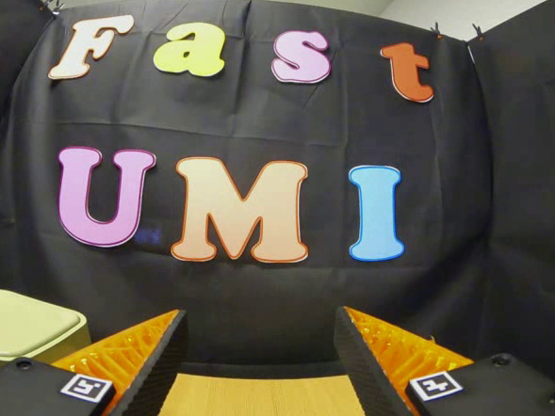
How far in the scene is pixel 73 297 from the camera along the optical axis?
0.694 m

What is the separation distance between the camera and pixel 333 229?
77.2 centimetres

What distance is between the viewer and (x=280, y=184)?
0.758m

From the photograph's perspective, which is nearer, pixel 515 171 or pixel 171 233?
pixel 171 233

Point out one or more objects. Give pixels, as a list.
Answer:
- lid [14,322]

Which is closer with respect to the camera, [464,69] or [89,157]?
[89,157]

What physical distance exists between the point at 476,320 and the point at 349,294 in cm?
53.8

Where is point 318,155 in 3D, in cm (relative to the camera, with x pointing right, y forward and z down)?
(10.7, 79.2, -15.4)

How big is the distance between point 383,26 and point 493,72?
1.757ft

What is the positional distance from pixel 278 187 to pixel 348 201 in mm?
187

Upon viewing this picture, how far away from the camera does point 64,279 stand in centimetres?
69.6

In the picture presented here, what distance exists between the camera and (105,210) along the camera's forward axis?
71.4 centimetres

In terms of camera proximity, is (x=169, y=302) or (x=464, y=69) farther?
(x=464, y=69)

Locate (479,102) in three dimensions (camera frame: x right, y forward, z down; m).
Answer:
(0.758, 0.919, -0.435)

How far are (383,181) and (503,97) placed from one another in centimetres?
77.1

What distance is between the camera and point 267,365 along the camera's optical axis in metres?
0.730

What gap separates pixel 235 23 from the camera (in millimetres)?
811

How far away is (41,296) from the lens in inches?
27.09
